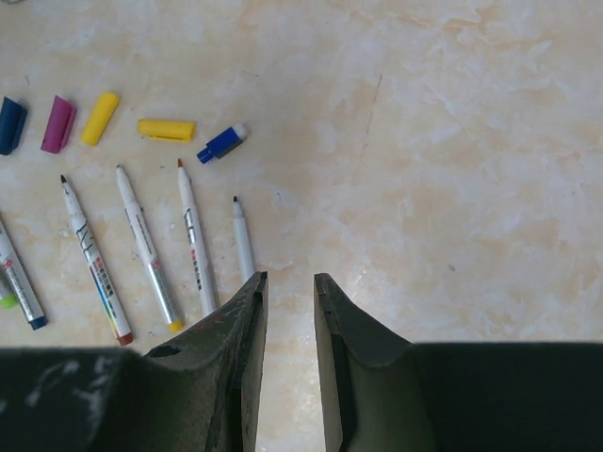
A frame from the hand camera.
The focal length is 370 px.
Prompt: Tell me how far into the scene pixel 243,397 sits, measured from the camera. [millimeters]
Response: Maybe 80 millimeters.

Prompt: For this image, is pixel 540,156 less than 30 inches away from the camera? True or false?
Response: True

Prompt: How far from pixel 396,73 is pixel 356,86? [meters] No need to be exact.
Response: Best guess: 0.03 meters.

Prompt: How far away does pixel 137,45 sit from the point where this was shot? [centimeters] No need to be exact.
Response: Its depth is about 28 centimeters.

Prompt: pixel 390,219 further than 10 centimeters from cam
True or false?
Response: True

